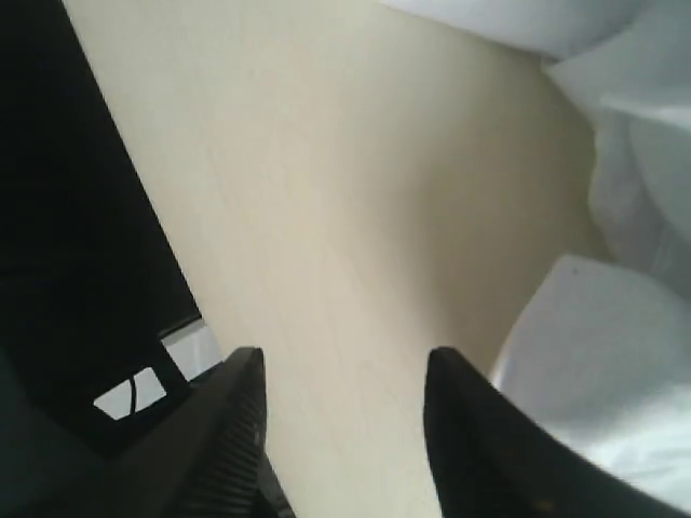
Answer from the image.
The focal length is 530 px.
[INFO] range delta point (320, 319) minus point (140, 464): 0.153 m
[INFO] point (140, 464) ↔ point (364, 408) distance: 0.168 m
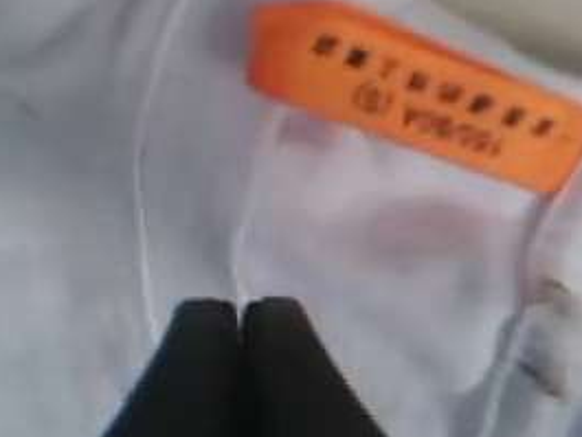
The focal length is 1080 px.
[INFO] point (34, 119) ↔ point (455, 205) distance: 0.067 m
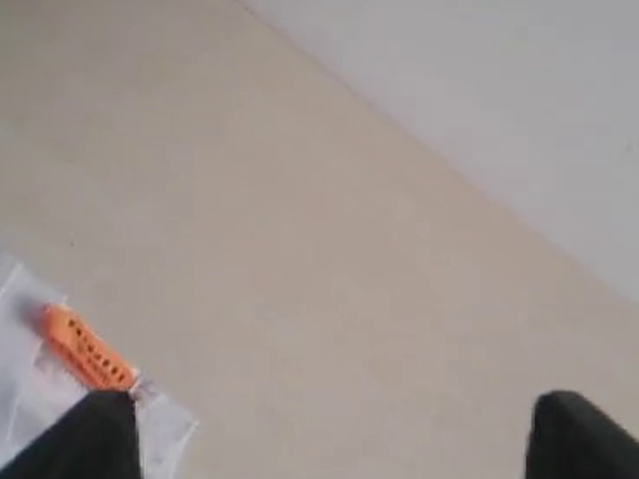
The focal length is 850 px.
[INFO] point (131, 334) ↔ point (462, 320) distance: 0.178 m
